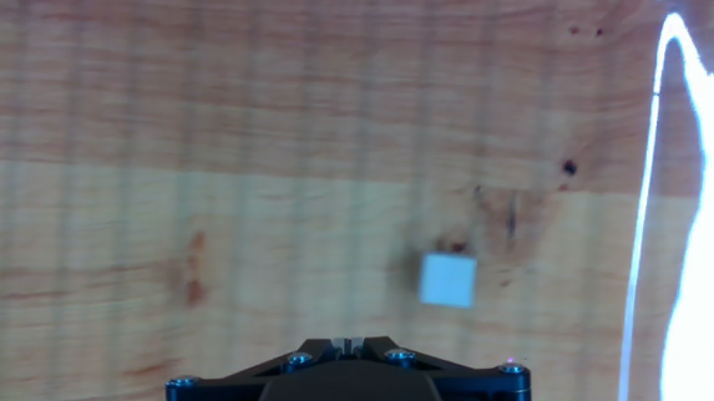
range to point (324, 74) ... 38.5 cm
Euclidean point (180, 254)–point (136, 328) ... 5.9 cm
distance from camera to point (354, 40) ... 38.5 cm
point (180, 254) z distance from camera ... 38.7 cm
